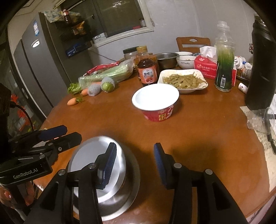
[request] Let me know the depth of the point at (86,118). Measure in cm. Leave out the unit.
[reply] 34.2
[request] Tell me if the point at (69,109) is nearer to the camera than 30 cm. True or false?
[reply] False.
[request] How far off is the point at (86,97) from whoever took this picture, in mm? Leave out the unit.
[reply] 475
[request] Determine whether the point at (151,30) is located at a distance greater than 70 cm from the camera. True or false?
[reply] True.
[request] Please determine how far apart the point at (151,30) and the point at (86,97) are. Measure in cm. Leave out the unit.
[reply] 118.5
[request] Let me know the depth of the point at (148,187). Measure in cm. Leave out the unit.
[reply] 14.9
